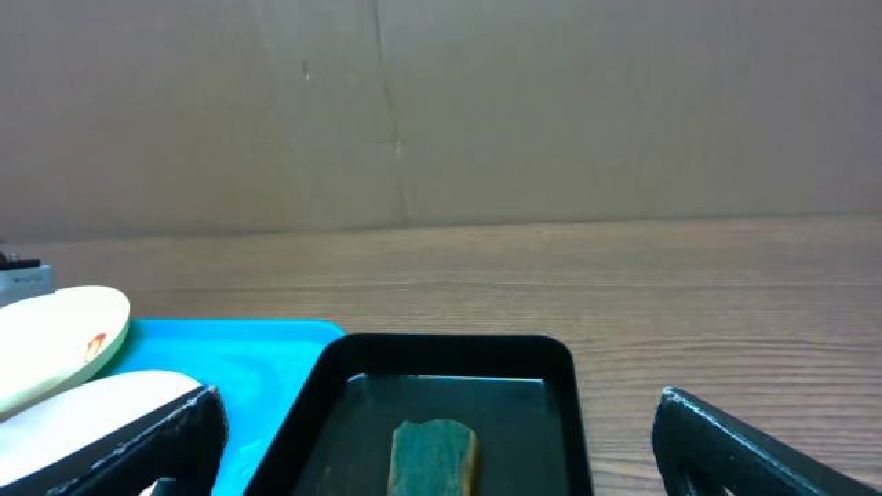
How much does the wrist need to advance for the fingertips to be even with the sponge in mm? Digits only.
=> 115
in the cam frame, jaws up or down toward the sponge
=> down
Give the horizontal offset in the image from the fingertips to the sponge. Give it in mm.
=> left by 2
